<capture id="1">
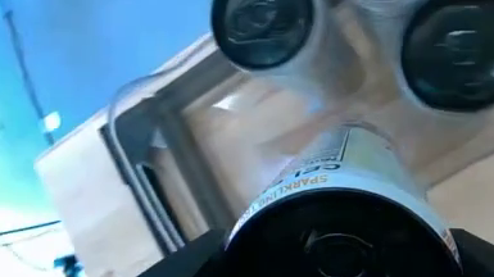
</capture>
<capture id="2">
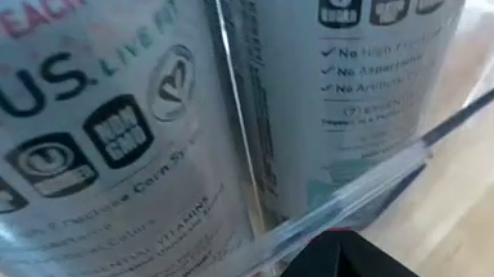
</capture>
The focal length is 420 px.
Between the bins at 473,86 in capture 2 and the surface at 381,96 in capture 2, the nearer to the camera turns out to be the surface at 381,96 in capture 2.
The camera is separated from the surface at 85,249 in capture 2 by 9.1 cm.
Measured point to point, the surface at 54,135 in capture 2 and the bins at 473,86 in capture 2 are 23.6 cm apart.
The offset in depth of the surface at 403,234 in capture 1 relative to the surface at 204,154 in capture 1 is -33.2 cm.
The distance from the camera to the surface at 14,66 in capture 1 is 159.5 cm.
